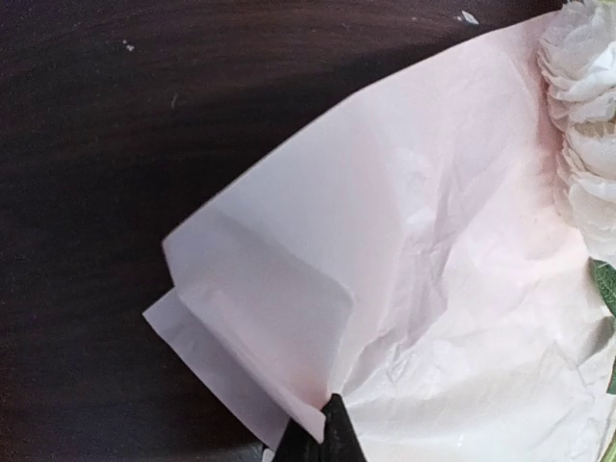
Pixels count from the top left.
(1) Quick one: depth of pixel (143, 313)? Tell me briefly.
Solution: Close to 81 millimetres.
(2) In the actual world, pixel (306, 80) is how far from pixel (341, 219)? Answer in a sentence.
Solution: My estimate is 43 millimetres.
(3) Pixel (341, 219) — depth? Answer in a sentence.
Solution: Pixel (341, 219) sits about 91 millimetres away.
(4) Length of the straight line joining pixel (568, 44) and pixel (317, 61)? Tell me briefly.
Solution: roughly 113 millimetres
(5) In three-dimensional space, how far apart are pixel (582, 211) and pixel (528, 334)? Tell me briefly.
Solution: Just about 57 millimetres.
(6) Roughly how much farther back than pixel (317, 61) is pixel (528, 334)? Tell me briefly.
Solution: Around 28 millimetres, I think.
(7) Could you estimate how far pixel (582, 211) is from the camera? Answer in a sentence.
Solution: Pixel (582, 211) sits about 102 millimetres away.
